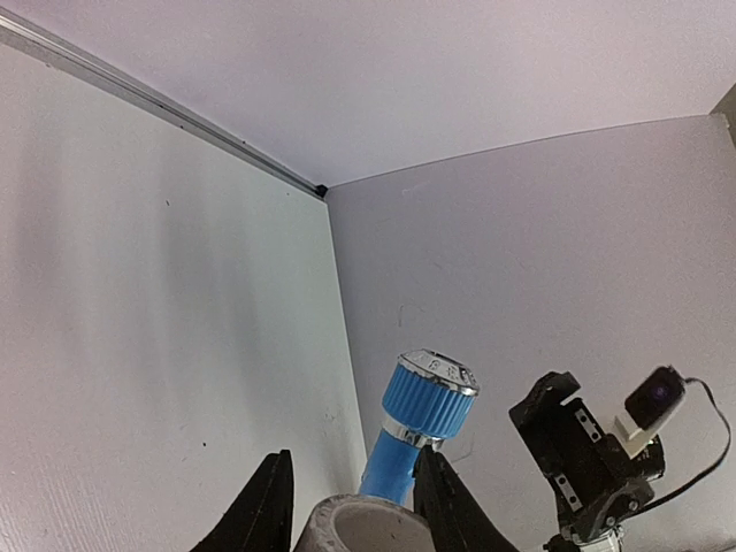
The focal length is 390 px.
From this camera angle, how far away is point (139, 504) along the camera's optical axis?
0.254 meters

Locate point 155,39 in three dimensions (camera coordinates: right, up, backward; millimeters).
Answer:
(-205, 231, -312)

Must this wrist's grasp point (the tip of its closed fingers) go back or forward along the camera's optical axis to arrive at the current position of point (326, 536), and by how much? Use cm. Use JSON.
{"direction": "back", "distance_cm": 2.2}

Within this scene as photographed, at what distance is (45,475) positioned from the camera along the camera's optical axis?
0.185m

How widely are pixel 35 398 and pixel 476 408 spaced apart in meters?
0.736

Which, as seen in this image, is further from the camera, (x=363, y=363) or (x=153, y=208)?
(x=363, y=363)

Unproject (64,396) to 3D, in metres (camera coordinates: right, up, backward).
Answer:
(-0.217, -0.094, -0.222)

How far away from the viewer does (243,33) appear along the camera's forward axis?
342mm

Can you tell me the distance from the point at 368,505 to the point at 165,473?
0.995 ft

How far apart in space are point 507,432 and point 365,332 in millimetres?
365

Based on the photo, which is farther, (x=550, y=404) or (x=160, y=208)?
(x=160, y=208)

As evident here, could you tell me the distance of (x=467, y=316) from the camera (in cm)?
75.7

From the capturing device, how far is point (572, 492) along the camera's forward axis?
250 millimetres

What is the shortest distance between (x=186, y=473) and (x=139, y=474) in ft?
0.196

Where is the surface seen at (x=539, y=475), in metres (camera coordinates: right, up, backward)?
(0.377, -0.428, -0.676)

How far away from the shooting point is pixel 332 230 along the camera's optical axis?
0.853 meters

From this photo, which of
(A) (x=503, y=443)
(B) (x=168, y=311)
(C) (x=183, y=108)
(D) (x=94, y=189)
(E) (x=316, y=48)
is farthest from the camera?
(A) (x=503, y=443)

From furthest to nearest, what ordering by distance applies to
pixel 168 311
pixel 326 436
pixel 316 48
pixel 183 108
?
1. pixel 326 436
2. pixel 183 108
3. pixel 316 48
4. pixel 168 311

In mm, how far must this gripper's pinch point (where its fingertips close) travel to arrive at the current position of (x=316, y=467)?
537

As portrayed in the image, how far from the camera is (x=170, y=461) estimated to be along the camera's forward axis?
30.3cm

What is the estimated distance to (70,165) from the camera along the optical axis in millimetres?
259

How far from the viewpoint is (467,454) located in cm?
73.0

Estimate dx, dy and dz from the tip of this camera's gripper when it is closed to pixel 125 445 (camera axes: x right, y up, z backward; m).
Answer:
(-0.193, -0.095, -0.169)

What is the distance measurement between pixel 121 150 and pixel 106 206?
63 millimetres

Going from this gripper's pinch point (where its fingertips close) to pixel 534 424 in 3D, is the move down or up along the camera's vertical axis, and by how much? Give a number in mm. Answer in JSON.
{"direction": "down", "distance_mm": 83}

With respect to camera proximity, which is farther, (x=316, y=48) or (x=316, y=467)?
(x=316, y=467)

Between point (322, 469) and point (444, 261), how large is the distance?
1.506 feet
